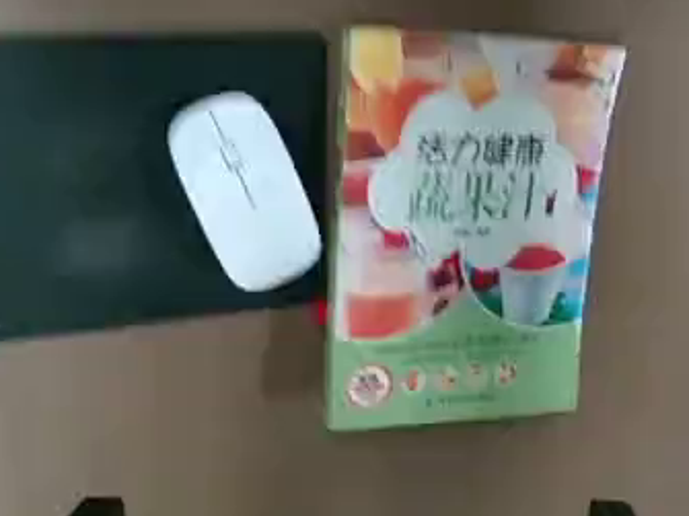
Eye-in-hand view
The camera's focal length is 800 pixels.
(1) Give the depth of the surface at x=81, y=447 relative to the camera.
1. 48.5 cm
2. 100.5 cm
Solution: 1
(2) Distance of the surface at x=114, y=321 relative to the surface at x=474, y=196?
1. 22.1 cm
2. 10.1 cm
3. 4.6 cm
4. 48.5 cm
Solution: 1
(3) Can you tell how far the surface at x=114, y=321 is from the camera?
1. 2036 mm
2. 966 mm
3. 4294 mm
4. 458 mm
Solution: 4
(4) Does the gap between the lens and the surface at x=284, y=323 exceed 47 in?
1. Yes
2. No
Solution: 2
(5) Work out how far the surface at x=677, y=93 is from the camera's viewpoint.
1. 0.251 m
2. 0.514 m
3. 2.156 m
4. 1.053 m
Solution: 2
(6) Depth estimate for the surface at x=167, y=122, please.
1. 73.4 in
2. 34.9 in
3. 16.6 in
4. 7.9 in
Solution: 3
